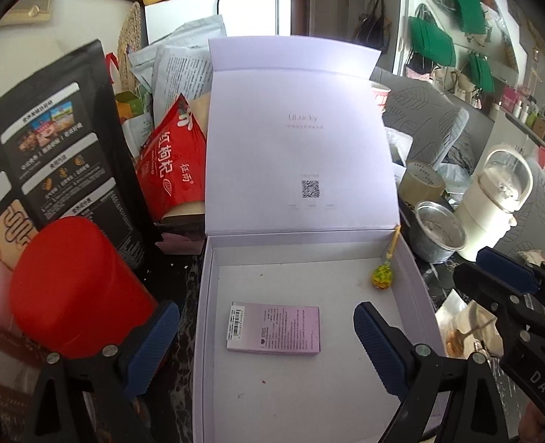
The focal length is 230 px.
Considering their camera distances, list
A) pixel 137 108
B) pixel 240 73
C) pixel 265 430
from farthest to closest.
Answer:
pixel 137 108, pixel 240 73, pixel 265 430

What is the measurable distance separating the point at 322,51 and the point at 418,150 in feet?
1.349

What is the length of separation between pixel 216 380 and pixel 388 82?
2.796ft

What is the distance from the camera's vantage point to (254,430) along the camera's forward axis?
0.141m

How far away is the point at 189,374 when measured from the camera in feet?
0.590

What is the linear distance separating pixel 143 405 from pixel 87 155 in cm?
24.3

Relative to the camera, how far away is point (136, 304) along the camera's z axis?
0.144m

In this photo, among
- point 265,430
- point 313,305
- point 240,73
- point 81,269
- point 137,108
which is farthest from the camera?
point 137,108

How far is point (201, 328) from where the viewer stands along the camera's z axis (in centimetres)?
17.2

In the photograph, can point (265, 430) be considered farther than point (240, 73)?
No

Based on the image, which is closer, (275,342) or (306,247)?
(275,342)

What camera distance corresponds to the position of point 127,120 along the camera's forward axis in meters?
0.298

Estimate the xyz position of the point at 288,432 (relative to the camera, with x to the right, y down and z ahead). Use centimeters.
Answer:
(1.7, 19.0, 14.0)

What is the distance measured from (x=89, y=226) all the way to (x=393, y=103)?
777 mm

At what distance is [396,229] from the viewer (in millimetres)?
244

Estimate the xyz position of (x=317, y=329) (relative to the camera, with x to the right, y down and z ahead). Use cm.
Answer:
(4.5, 10.5, 20.3)

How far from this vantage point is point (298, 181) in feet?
0.791

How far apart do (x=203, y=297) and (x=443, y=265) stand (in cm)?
34.1

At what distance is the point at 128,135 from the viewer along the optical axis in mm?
303

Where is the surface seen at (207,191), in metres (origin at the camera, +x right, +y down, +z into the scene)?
(-0.069, -0.032, 0.234)

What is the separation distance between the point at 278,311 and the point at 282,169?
0.148 m

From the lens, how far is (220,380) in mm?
175

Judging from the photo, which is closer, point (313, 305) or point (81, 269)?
point (81, 269)
